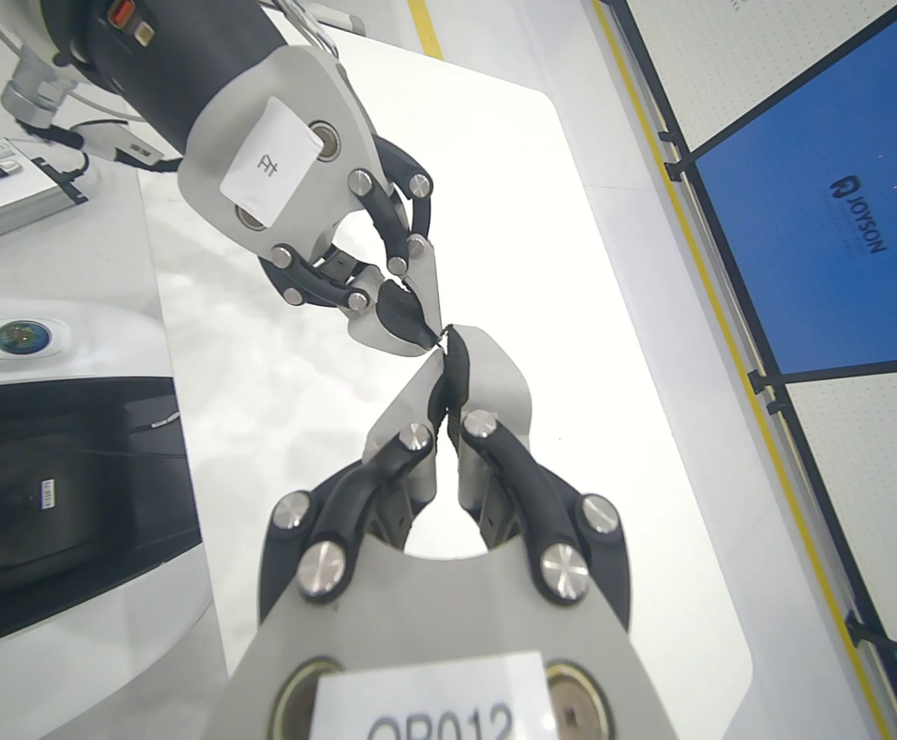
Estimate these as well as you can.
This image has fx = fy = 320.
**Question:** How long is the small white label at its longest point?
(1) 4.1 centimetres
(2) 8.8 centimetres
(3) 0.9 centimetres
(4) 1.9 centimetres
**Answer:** 1

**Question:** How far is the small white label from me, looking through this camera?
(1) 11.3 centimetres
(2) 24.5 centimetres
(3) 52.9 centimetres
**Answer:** 1

